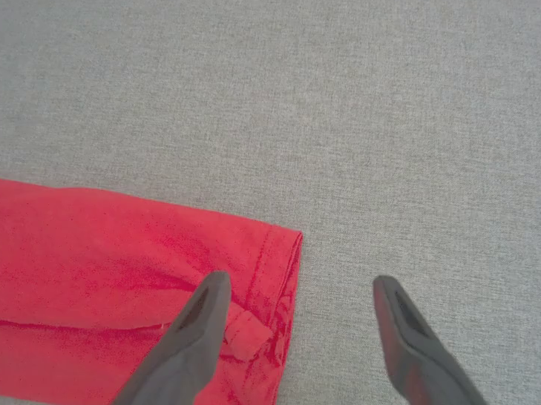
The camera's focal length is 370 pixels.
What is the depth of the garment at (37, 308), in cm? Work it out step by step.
True span ≈ 12.5 cm
Edge pixels: (18, 398), (63, 188)
Span in pixels = √((63 - 18)² + (398 - 188)²) = 215 px
Depth = focal length · true span / span in pixels = 370 · 12.5 / 215 = 21.5 cm
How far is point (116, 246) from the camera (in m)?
0.20
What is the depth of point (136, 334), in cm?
20.2
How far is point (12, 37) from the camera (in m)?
0.29
